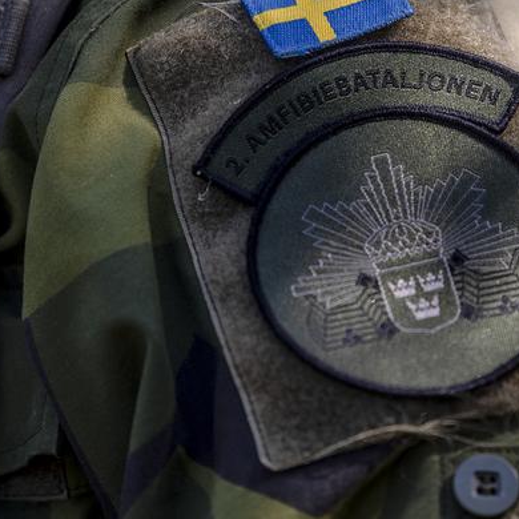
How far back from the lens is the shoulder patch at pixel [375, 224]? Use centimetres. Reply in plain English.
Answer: The camera is 43.8 centimetres from the shoulder patch at pixel [375, 224].
